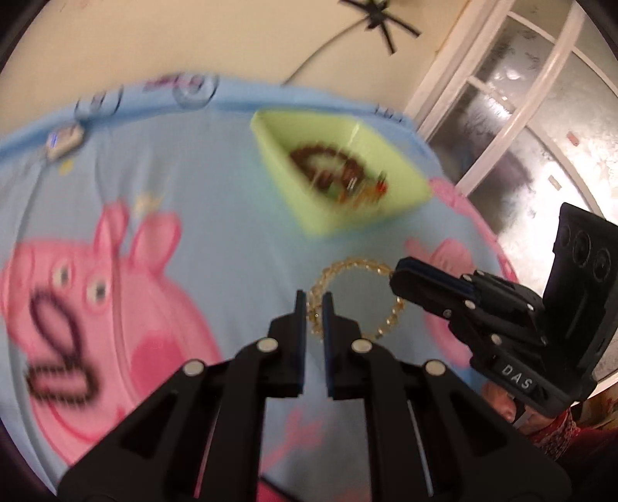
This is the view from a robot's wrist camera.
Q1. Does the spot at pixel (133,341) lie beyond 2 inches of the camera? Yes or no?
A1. Yes.

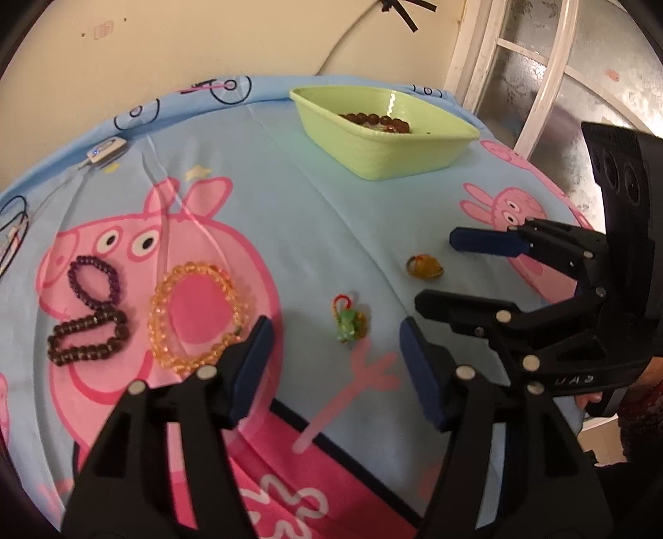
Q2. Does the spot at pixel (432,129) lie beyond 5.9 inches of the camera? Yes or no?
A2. Yes.

